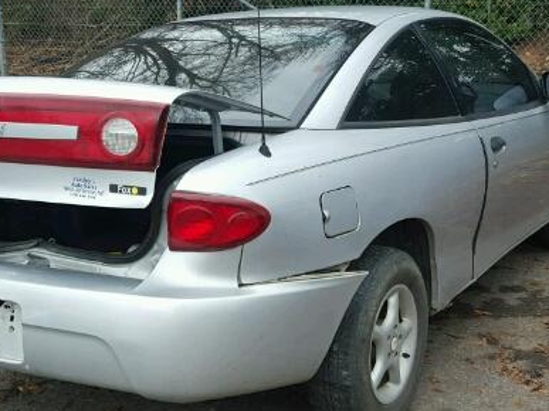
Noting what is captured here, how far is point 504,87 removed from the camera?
4.90 meters

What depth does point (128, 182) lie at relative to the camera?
2889mm

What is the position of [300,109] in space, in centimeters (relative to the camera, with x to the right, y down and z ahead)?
(9, -35, 352)

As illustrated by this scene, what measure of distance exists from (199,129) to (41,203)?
0.62 metres

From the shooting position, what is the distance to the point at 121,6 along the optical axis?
11.6m

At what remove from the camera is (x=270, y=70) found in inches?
150

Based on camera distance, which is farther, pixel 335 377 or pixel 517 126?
pixel 517 126

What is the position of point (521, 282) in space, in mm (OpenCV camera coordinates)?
(1411, 442, 5479)

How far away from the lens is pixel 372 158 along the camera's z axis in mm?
3468

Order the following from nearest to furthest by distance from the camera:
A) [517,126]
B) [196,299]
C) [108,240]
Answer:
[196,299] < [108,240] < [517,126]

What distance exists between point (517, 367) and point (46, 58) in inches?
337

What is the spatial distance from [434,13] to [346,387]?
210 centimetres

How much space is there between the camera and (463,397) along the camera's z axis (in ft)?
13.0

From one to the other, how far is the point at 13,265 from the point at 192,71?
3.91 feet

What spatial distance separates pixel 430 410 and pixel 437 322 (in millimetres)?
1048

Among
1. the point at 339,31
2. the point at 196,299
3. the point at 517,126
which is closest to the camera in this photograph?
the point at 196,299

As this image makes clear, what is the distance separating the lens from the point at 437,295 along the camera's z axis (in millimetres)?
3995

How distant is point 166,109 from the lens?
287 cm

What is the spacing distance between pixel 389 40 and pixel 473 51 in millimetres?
959

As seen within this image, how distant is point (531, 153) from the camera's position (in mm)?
4877

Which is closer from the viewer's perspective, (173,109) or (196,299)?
(196,299)

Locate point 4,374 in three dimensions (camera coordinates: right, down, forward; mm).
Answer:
(-1212, 761, 4259)

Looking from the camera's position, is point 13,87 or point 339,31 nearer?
point 13,87
